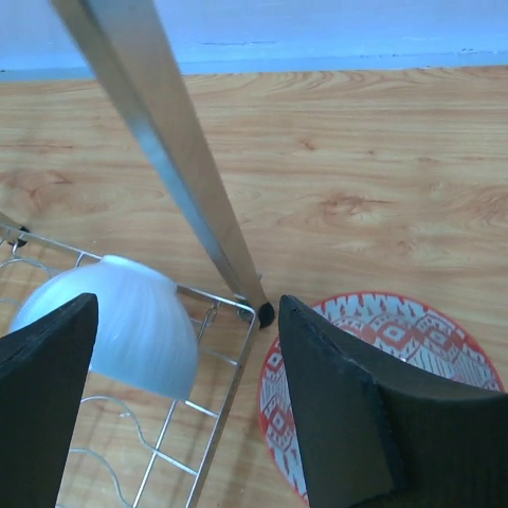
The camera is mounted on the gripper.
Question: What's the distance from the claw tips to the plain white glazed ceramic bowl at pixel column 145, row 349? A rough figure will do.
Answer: approximately 8cm

